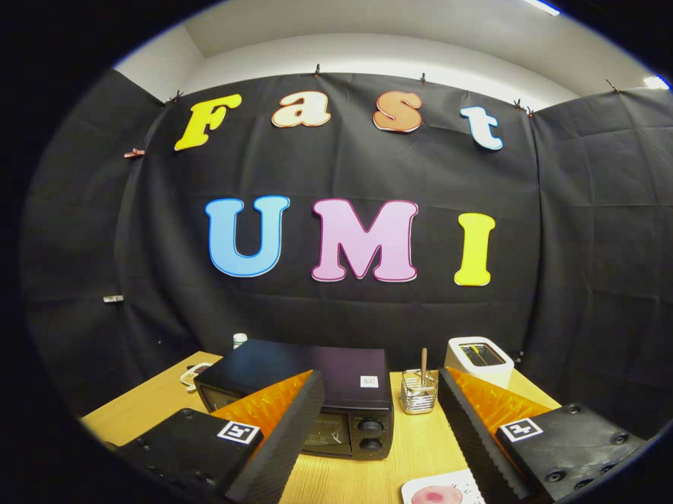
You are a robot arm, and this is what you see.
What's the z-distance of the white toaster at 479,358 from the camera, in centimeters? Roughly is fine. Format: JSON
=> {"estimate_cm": 44}
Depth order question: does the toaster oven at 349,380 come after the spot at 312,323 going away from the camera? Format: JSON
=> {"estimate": false}
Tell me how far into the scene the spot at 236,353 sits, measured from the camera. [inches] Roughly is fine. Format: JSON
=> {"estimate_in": 18}
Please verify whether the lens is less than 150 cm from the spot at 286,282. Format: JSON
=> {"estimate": true}
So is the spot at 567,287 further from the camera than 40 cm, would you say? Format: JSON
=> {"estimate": true}
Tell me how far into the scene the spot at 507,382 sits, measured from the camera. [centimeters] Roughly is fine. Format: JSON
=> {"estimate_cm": 38}
